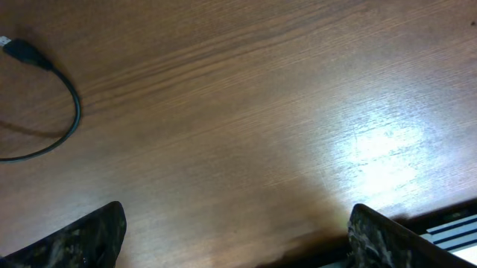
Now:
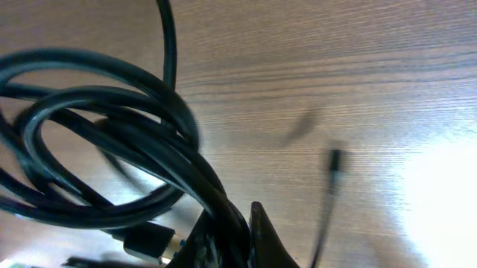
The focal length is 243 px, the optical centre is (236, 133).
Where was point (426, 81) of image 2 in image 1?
[275, 44]
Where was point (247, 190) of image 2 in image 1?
[171, 183]
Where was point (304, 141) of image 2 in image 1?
[205, 118]
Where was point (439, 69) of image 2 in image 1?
[280, 34]
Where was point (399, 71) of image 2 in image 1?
[255, 41]
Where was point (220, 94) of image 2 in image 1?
[117, 97]
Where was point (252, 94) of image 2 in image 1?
[147, 90]
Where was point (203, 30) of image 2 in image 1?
[83, 40]
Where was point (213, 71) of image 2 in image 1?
[103, 76]
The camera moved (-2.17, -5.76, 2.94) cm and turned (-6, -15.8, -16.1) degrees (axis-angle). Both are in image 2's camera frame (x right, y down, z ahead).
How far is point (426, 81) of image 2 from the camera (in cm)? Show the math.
Same point in image 1: (275, 44)
Lens distortion: small
Without the rotation = (275, 44) rotated by (6, 15.8, 16.1) degrees = (384, 30)
Disparity in y = 30 − 81 = -51 px
Pixels from centre = 30 − 133 = -103 px
Depth = (focal length × move down − pixels from centre × move ahead) / disparity = (243 × (-5.76) − (-103) × 2.94) / (-51) = (-1399.68 − (-302.82)) / (-51) = -1096.86 / (-51) = 21.5 cm
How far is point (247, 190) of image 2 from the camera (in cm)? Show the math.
Same point in image 1: (171, 183)
Lens distortion: small
Without the rotation = (171, 183) rotated by (6, 15.8, 16.1) degrees = (232, 146)
Disparity in y = 146 − 190 = -44 px
Pixels from centre = 146 − 133 = 13 px
Depth = (focal length × move down − pixels from centre × move ahead) / disparity = (243 × (-5.76) − 13 × 2.94) / (-44) = (-1399.68 − 38.22) / (-44) = -1437.9 / (-44) = 32.7 cm
